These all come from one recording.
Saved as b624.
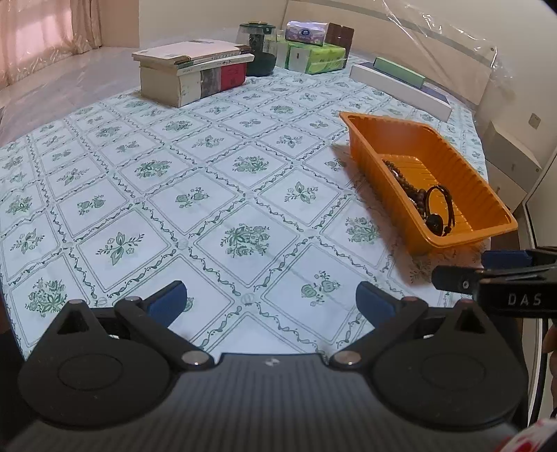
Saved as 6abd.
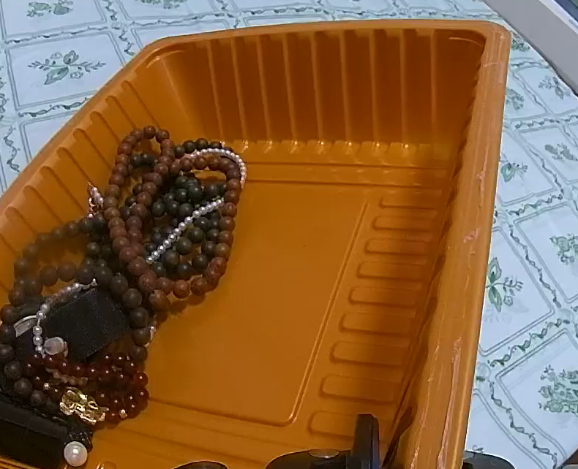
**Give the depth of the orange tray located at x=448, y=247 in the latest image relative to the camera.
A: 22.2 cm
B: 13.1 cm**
B

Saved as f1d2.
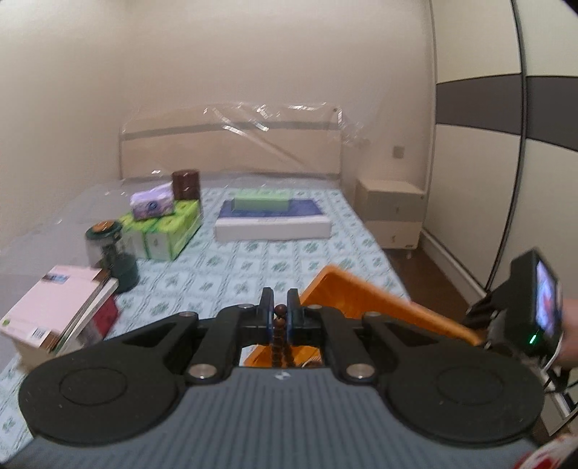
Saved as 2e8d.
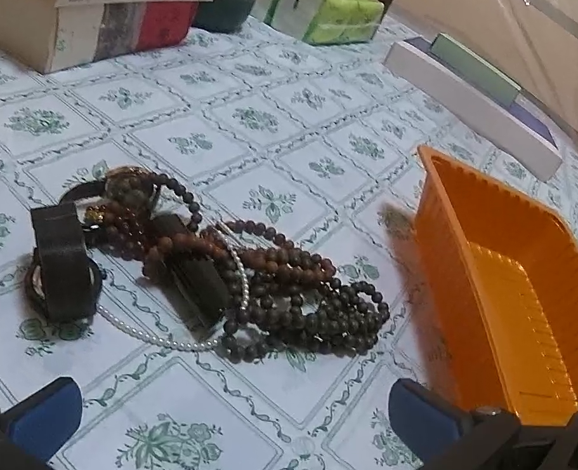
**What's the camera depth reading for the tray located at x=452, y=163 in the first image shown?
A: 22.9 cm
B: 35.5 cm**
B

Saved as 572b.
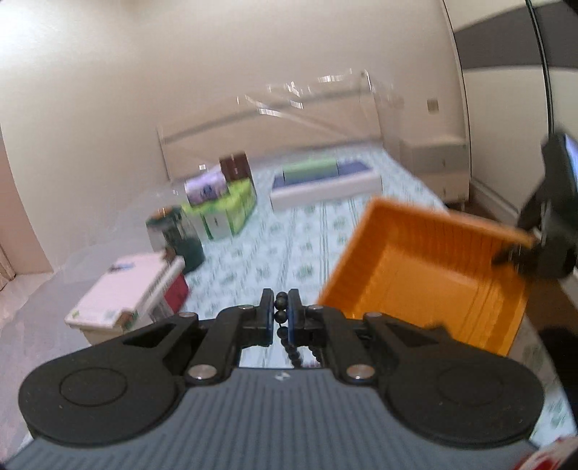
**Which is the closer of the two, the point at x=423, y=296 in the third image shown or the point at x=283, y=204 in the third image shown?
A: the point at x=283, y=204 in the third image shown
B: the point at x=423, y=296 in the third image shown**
A

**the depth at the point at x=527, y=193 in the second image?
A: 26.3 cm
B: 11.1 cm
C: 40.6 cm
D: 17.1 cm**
C

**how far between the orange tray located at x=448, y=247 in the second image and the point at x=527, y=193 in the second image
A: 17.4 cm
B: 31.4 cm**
B

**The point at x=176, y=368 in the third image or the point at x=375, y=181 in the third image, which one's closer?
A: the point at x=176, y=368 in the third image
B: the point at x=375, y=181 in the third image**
A

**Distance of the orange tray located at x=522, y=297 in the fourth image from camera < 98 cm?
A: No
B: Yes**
B

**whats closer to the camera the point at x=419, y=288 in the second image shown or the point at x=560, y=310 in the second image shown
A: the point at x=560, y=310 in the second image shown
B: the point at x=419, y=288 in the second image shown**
B

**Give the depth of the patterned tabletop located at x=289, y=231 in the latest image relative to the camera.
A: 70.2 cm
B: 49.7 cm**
A

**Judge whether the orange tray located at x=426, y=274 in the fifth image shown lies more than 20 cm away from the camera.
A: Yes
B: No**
A

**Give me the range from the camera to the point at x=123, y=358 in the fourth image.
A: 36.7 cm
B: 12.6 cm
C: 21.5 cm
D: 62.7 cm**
C

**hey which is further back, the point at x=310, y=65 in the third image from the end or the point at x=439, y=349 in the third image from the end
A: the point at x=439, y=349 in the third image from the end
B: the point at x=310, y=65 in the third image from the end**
B

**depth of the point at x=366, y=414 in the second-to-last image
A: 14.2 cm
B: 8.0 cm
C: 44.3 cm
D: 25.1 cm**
D

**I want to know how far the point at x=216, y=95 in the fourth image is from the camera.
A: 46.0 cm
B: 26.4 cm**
A

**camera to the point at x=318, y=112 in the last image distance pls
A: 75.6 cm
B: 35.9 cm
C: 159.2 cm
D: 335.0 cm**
C

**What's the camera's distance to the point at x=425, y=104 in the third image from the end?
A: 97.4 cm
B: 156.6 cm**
B

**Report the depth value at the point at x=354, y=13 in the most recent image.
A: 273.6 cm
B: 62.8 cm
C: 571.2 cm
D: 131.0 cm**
D

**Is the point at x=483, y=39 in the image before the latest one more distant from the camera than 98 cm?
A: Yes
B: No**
A

